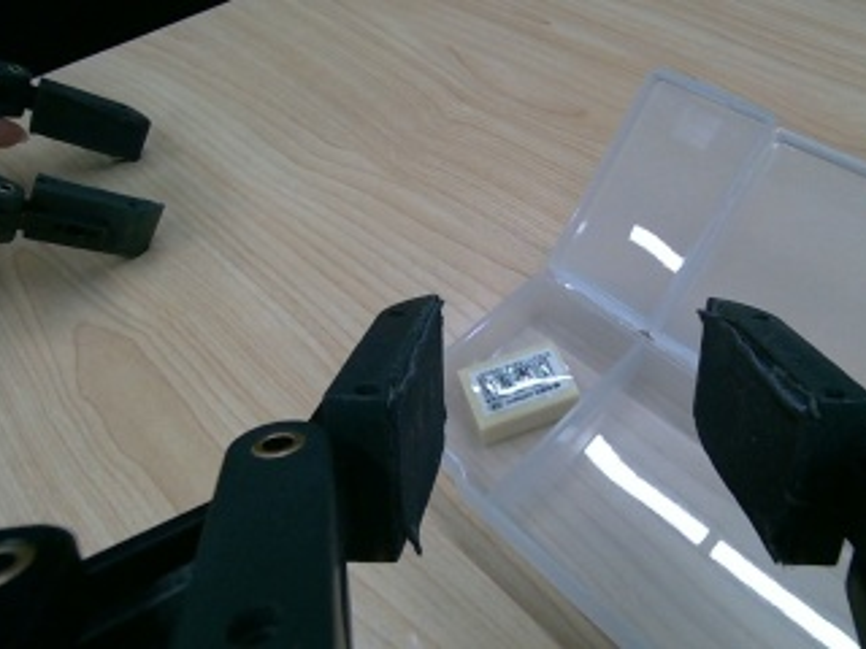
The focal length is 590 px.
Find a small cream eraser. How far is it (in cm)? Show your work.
Location: (518, 393)
Endpoints: (472, 407), (570, 375)
Span in the image = √((570 - 472)² + (407 - 375)²) = 103 px
Real span ≈ 3.3 cm
Distance = focal length × real span / span in the image = 590 × 3.3 / 103 = 18.9 cm
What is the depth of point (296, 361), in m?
0.20
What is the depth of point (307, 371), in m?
0.20
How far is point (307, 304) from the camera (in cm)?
21.9
